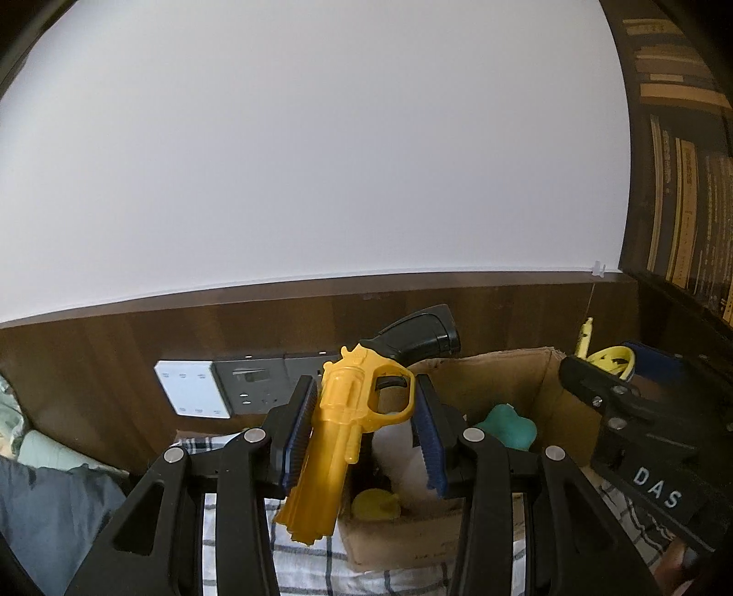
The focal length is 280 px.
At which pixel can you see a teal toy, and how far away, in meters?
[506, 429], 0.246 meters

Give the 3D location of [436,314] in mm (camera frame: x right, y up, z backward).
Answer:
(35, -2, -131)

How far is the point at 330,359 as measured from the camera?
29.6cm

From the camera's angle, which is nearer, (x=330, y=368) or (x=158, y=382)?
(x=330, y=368)

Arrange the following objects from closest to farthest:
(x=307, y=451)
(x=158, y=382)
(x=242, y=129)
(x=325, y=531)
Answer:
(x=325, y=531), (x=307, y=451), (x=242, y=129), (x=158, y=382)

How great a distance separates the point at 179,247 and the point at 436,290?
0.291 meters

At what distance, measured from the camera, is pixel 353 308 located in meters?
0.277

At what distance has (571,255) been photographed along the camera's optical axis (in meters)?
0.322

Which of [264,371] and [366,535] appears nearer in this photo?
[366,535]

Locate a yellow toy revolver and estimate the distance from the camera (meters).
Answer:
[341,427], 0.097 meters

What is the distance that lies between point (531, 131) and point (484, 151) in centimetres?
8.1

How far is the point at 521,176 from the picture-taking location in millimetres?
271

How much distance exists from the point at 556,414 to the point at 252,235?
38.2cm

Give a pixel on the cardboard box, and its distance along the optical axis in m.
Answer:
[500,376], 0.258 m

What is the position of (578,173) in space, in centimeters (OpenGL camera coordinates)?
(29.9, 19.0, -27.0)

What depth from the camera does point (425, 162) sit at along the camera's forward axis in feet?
0.857

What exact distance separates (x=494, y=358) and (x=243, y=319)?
9.99 inches

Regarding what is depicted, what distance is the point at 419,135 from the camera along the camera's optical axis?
0.812ft

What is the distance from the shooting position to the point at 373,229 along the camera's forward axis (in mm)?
288

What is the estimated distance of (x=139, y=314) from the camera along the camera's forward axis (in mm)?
256

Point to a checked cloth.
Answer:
(303, 564)
